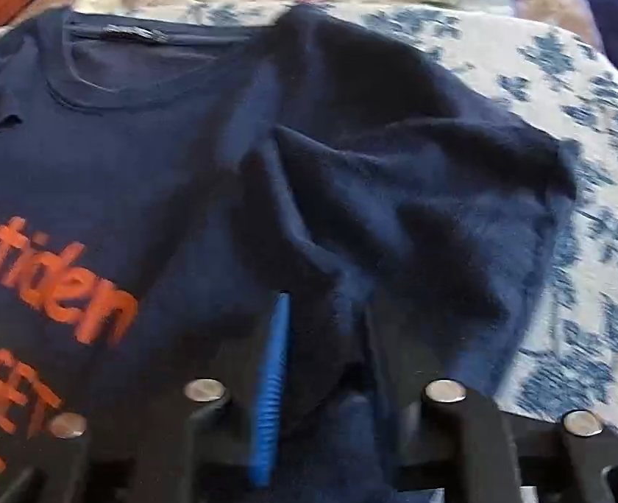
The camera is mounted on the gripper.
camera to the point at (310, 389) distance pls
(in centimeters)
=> 11.7 centimeters.
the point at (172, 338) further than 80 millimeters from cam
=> Yes.
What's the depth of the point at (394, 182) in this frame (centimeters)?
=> 14.1 centimeters.
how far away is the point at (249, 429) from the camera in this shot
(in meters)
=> 0.074 meters.
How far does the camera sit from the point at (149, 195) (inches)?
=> 6.5 inches.
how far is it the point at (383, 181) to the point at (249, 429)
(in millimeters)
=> 92 millimeters.
